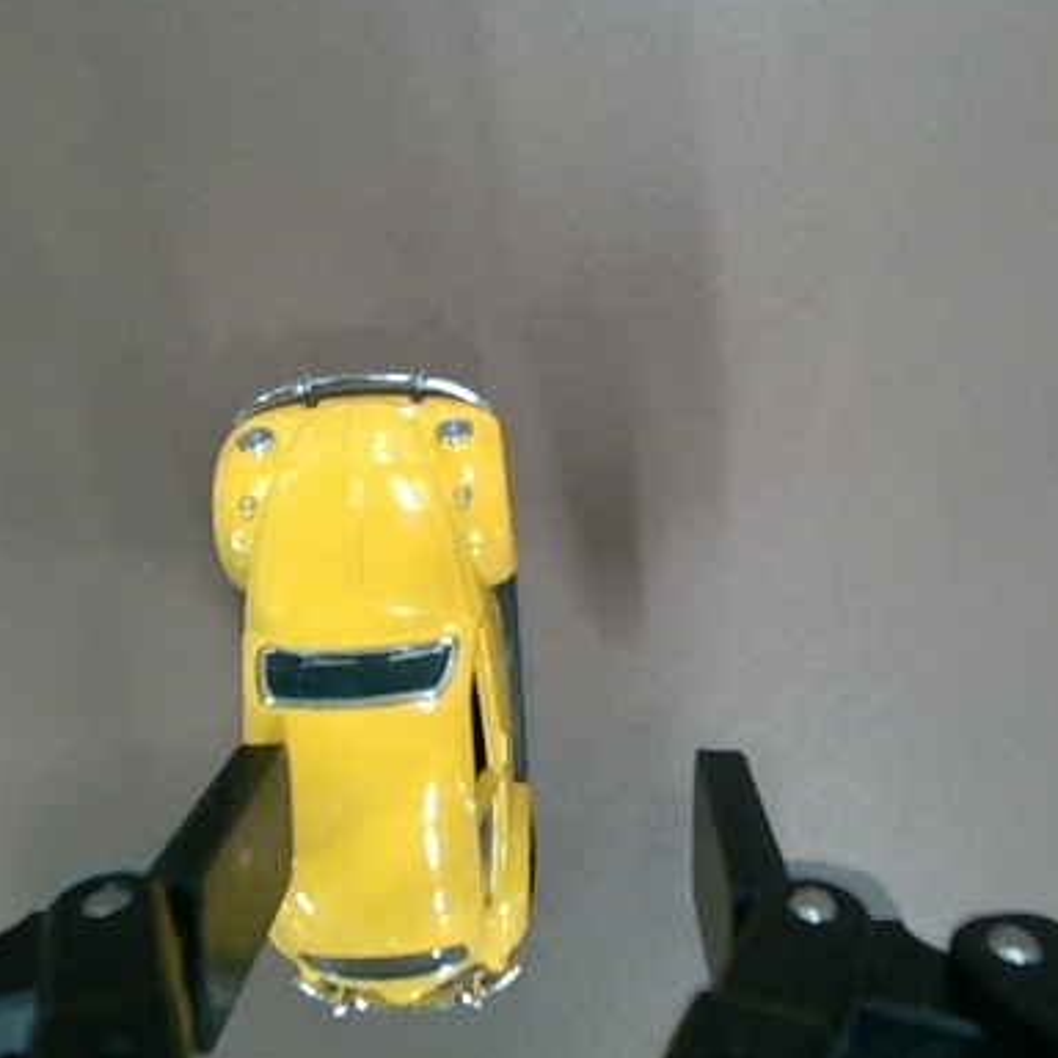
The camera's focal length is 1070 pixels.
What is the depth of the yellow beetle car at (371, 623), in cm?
16.7
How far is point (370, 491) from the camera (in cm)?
15.4
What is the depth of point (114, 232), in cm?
17.4
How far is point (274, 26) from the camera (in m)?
0.169
